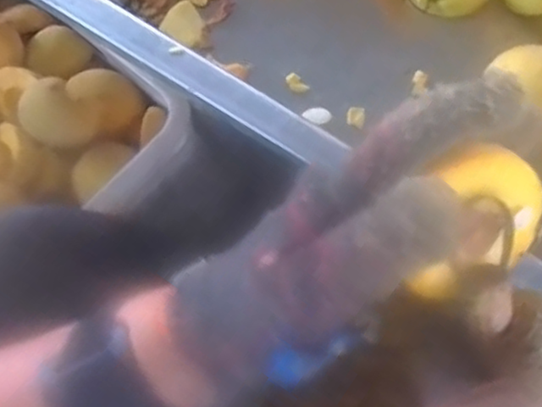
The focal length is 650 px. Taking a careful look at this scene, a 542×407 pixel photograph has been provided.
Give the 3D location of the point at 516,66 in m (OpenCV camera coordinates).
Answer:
(0.153, -0.085, 0.387)

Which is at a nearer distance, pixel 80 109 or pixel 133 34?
pixel 133 34

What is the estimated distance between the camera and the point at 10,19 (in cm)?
67.0

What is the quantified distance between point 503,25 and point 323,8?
0.12 meters

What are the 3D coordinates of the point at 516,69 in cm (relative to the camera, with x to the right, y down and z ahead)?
(15.2, -8.4, 38.5)

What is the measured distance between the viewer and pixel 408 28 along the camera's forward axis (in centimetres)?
43.8

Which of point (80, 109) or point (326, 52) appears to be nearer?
point (326, 52)

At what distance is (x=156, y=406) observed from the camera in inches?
10.35

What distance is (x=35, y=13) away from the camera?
694mm

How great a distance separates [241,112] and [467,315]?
6.91 inches

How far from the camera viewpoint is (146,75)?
1.950 ft

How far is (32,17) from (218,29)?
31.9 cm

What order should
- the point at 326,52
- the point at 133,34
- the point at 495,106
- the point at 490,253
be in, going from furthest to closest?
the point at 326,52
the point at 133,34
the point at 490,253
the point at 495,106

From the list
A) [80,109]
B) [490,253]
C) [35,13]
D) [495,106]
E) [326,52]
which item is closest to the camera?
[495,106]

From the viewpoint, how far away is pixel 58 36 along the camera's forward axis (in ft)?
2.19

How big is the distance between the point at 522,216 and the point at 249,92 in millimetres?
181

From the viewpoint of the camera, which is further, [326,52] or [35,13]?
[35,13]

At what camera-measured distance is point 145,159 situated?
0.59 meters

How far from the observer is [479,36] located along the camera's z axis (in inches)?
16.79

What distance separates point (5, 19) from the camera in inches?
25.86

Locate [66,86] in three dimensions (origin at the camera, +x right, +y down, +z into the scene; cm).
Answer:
(-18.0, -10.6, 62.7)

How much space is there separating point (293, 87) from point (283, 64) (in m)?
0.02
